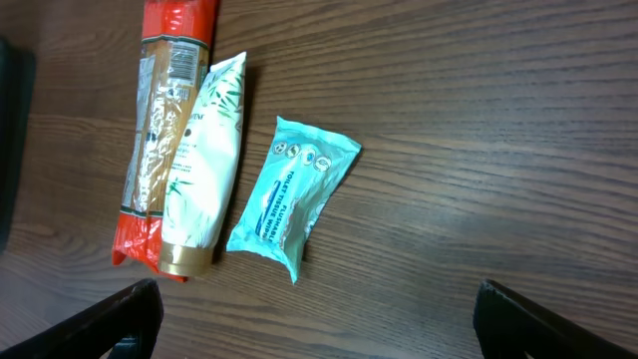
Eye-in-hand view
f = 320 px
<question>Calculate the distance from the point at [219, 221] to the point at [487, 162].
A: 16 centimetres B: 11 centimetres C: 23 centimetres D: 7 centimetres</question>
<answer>C</answer>
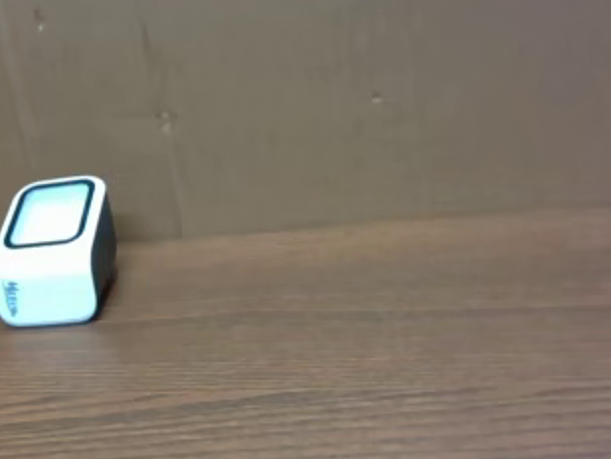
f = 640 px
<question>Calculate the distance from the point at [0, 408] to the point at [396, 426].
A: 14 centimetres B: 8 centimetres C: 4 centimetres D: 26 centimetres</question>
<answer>D</answer>
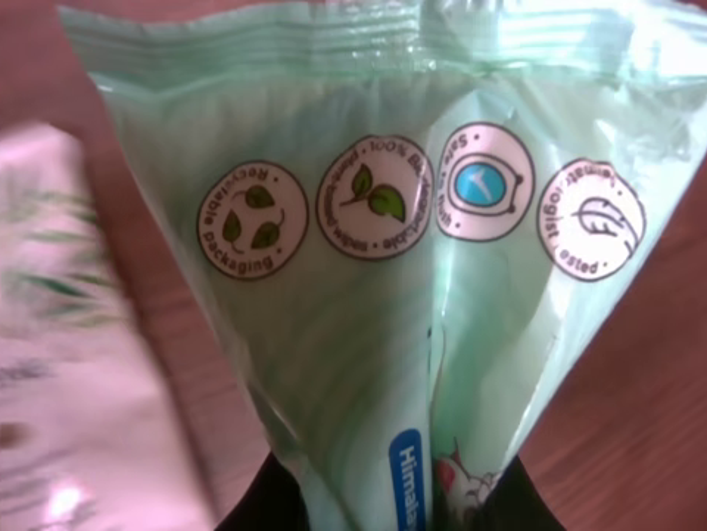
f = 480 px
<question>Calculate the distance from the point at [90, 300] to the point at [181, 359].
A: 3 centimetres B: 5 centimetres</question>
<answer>B</answer>
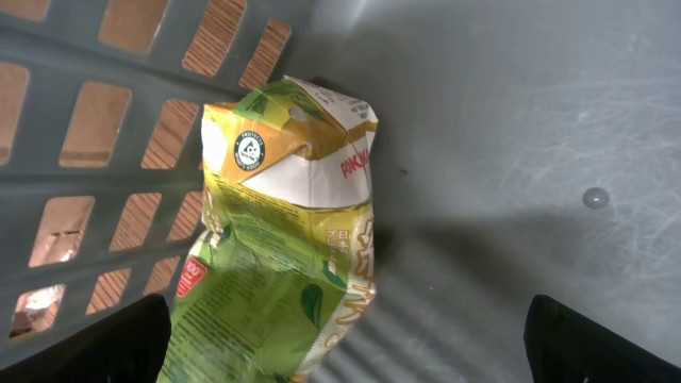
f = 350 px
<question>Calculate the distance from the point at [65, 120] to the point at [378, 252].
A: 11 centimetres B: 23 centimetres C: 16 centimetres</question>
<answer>A</answer>
